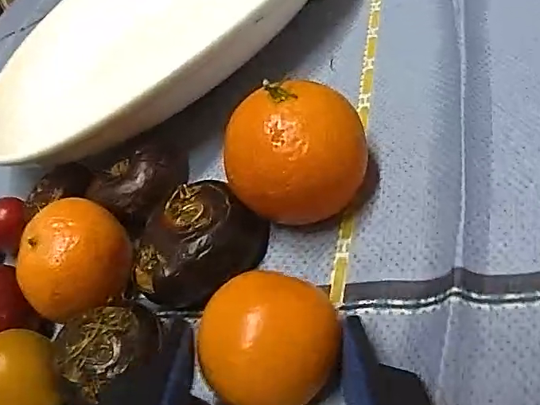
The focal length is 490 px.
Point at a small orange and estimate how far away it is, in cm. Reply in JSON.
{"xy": [267, 340], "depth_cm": 10.4}
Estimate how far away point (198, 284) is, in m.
0.148
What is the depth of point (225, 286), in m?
0.117
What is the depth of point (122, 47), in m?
0.299
